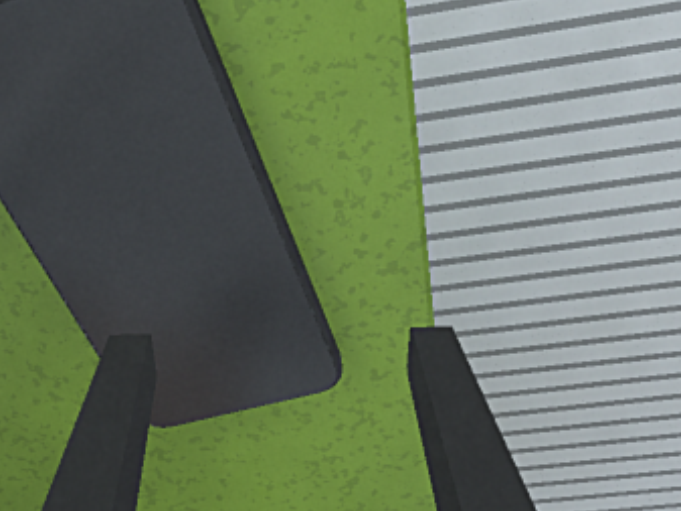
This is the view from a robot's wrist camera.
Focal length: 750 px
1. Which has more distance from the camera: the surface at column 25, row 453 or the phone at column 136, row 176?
The surface at column 25, row 453.
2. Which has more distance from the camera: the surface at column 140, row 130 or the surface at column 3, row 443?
The surface at column 3, row 443.
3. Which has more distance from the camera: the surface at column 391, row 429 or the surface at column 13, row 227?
The surface at column 391, row 429.
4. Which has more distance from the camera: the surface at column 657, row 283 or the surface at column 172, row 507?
The surface at column 657, row 283.
